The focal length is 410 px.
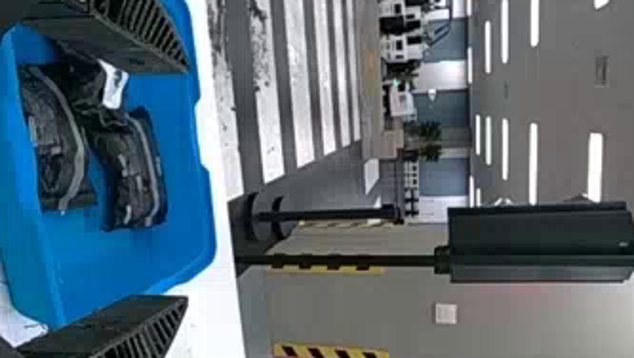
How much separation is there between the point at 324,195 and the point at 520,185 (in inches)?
173.68

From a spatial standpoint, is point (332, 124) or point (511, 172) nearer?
point (332, 124)

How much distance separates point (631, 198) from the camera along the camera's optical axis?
3.250 m

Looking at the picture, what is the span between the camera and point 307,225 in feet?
11.790

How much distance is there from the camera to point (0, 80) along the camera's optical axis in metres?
0.283

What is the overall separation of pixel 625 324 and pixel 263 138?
246.8cm

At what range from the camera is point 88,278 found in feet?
1.389

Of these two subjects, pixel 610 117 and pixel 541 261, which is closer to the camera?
pixel 541 261

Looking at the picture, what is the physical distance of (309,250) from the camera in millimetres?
2788

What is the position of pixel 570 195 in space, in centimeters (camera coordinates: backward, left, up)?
(-465.9, -296.2, -18.9)

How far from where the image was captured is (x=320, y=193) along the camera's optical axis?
4279 mm

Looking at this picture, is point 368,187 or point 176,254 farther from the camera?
point 368,187

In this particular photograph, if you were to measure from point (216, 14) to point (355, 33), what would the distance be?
15.316 feet

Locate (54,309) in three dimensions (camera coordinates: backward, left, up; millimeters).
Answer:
(-316, 198, -99)

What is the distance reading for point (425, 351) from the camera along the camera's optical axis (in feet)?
8.399

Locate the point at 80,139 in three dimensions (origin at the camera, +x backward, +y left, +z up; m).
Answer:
(-0.371, 0.208, 0.034)

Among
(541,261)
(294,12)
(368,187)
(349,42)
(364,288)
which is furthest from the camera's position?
(368,187)

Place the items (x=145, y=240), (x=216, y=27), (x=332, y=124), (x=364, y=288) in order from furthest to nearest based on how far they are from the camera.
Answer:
(x=332, y=124), (x=364, y=288), (x=216, y=27), (x=145, y=240)

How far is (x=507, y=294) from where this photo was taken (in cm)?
237.6

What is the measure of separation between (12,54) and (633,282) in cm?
281.0

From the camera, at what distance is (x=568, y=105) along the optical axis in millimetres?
4715

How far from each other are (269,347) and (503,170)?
712.0cm

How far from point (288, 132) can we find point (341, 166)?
2102 millimetres
